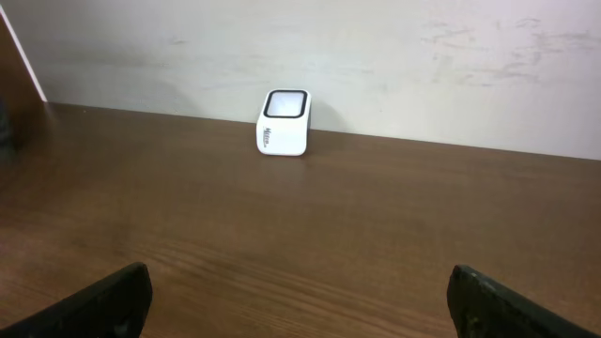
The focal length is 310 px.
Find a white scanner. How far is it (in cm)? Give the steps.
Position in the image: (285, 118)
Opposite edges: (258, 121), (309, 123)
Size in the image = sqrt((309 - 258)^2 + (123 - 121)^2) = 51 px
Actual size: about 9.0 cm
Depth = focal length * actual size / size in the image = 310 * 9.0 / 51 = 54.7 cm
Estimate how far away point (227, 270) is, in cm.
32.2
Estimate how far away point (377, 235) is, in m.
0.365
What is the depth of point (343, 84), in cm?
59.2
